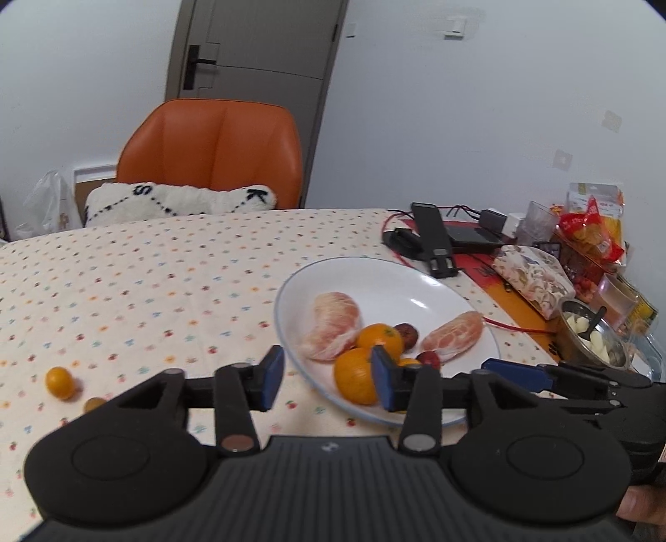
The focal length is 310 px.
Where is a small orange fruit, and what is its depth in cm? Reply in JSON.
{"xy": [378, 334], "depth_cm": 24.1}
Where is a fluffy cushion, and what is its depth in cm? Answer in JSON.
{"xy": [114, 202], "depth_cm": 55.8}
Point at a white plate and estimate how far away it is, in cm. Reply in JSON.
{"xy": [389, 292], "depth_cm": 33.2}
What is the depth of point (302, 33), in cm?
126.2
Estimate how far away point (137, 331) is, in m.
0.233
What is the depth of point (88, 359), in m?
0.192
